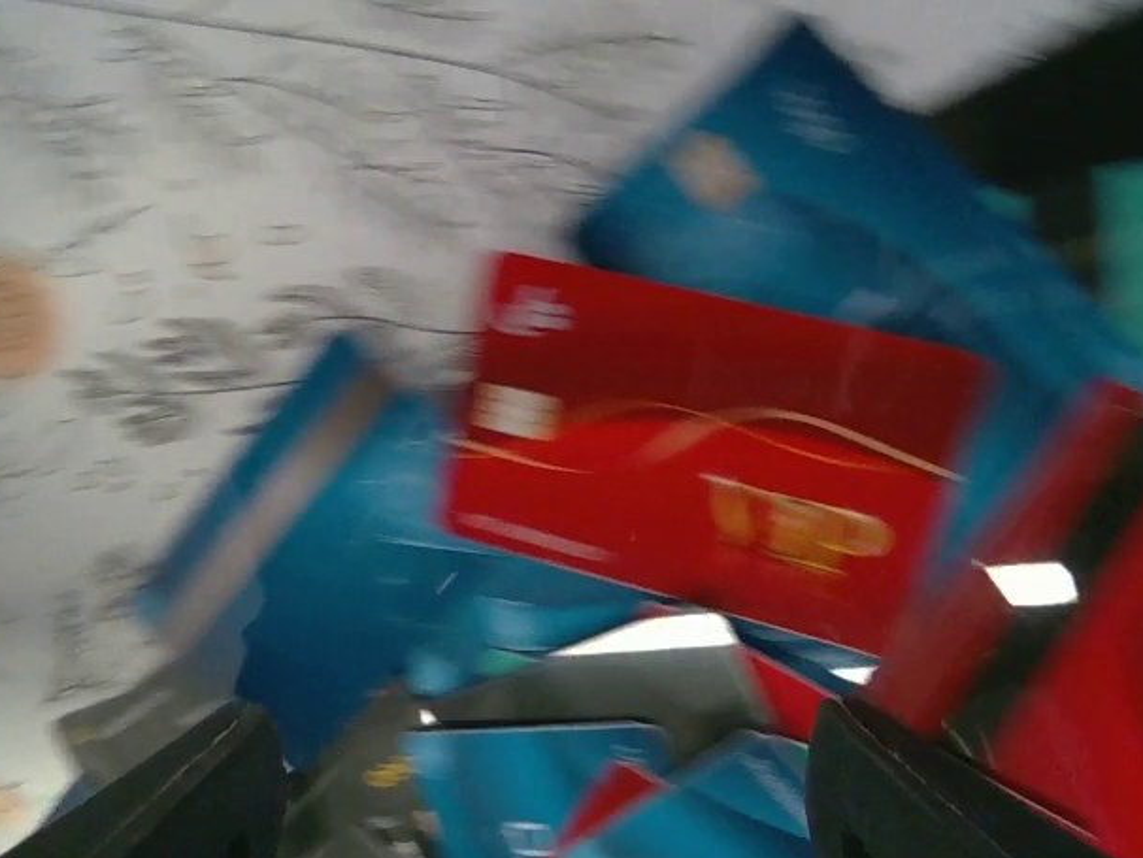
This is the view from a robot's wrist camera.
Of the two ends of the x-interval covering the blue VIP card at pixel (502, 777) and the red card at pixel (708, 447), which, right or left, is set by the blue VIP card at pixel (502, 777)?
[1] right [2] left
2
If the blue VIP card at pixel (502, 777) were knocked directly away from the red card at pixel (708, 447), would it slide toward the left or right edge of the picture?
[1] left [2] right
1
